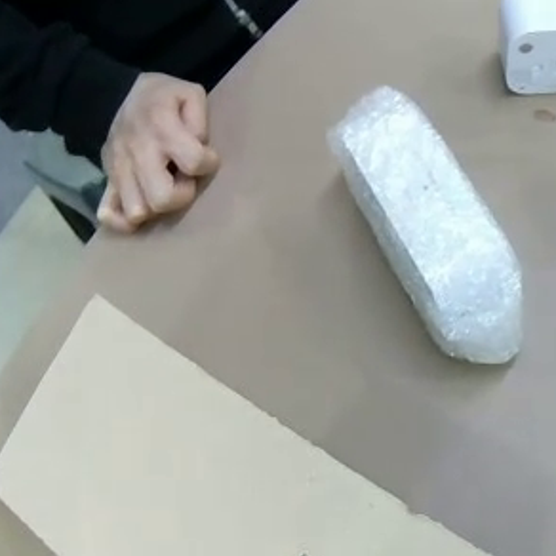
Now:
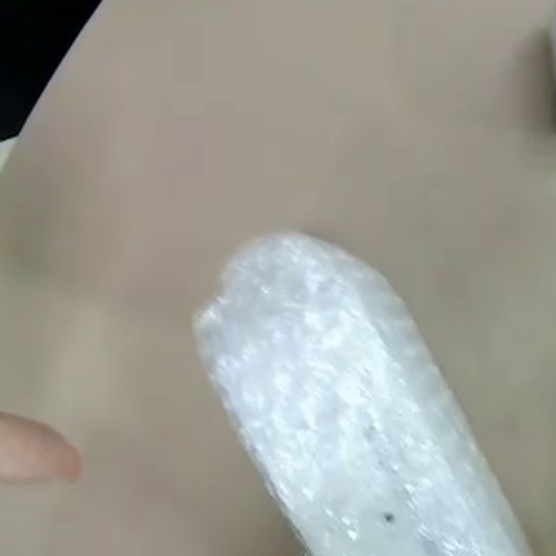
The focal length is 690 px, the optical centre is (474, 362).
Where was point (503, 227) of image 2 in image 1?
[479, 136]
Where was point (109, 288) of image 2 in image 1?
[252, 174]
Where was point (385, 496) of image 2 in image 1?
[425, 178]
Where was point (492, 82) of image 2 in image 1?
[470, 76]
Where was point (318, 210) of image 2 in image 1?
hidden
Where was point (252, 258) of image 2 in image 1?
[361, 100]
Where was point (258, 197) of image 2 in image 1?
hidden
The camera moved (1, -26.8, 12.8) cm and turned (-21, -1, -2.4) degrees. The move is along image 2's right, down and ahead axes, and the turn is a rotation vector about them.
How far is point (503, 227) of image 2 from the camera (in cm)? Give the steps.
In image 1: (479, 136)
Lens distortion: too large to triangulate
Depth by eye ≈ 25.5 cm
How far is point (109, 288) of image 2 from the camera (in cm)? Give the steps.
In image 1: (252, 174)
Lens distortion: too large to triangulate
Depth by eye ≈ 26.0 cm
